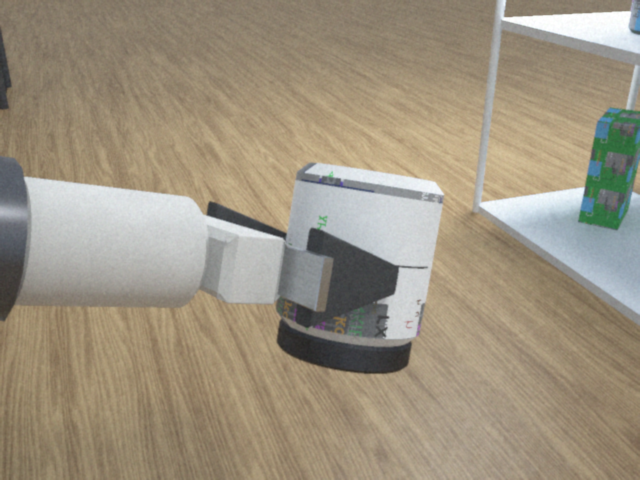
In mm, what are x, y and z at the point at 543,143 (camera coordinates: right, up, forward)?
(466, 201, 1424)

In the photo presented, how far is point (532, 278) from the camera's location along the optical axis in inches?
35.59

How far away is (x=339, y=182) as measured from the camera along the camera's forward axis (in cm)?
34.0

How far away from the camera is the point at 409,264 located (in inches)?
13.69

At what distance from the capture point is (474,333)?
0.79 meters

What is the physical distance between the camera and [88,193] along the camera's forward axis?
0.902 ft

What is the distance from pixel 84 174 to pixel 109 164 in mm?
62

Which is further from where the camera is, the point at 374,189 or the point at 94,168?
the point at 94,168

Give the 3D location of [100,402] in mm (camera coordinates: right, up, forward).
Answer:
(-216, -160, 672)

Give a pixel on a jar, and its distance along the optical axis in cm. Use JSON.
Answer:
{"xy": [381, 230], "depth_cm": 33.9}

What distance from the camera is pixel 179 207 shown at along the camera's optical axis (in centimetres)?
29.7

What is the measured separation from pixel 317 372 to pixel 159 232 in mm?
462

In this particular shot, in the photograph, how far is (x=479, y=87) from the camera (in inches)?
73.34

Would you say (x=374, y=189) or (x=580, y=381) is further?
(x=580, y=381)

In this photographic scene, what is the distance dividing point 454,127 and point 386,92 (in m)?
0.34

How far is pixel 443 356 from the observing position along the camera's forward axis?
0.74 m

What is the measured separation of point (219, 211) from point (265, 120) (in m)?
1.22

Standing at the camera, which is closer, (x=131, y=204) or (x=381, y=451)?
(x=131, y=204)
